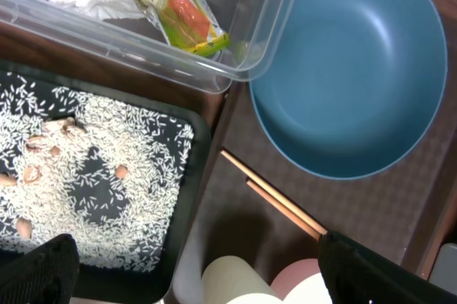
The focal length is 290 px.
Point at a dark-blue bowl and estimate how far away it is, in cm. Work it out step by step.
Position in the image: (348, 90)
Opposite edges: (251, 84), (444, 84)
Size in pixels = 444 - 251 = 193 px
Physical size ≈ 18.9 cm
Depth = focal length * physical size / size in pixels = 290 * 18.9 / 193 = 28.4 cm
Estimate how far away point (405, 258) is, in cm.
35.4
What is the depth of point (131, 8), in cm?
24.7
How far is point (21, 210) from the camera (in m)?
0.27
